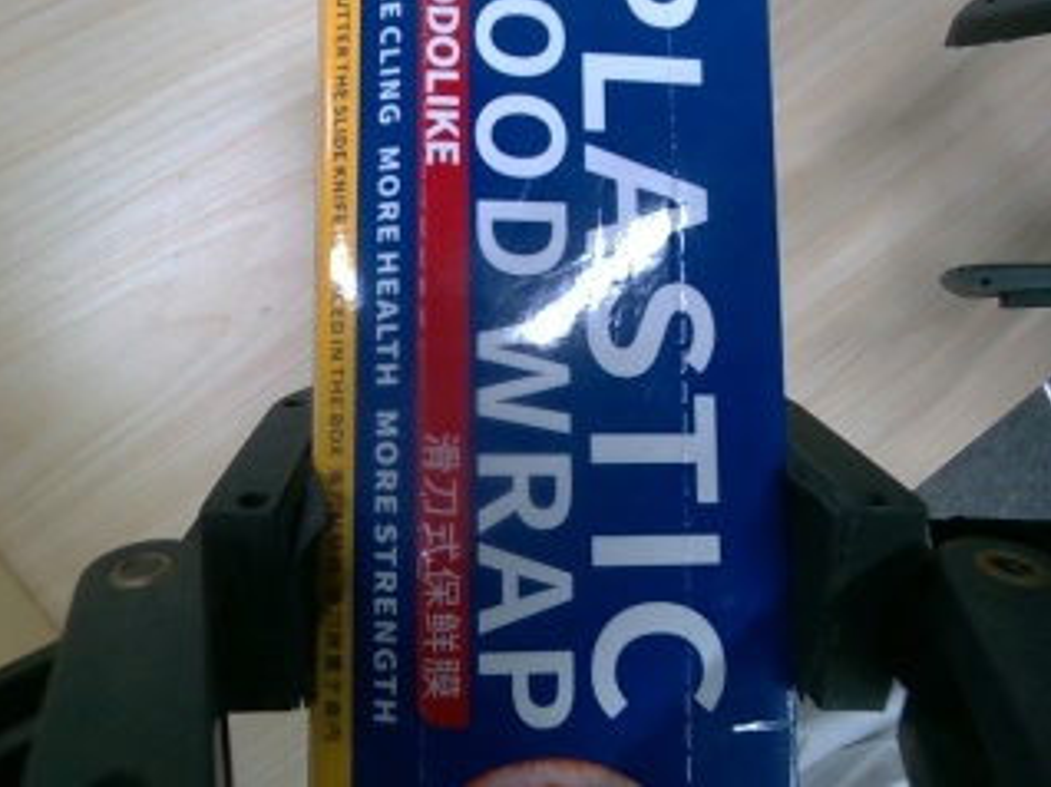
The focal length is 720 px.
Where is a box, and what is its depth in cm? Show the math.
Pixel: (550, 414)
Endpoints: (318, 390), (781, 390)
Size in pixels = 781 - 318 = 463 px
True size: about 5.4 cm
Distance = focal length * true size / size in pixels = 720 * 5.4 / 463 = 8.4 cm
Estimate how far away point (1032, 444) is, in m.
1.199
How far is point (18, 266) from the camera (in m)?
0.242
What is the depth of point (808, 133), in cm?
31.6
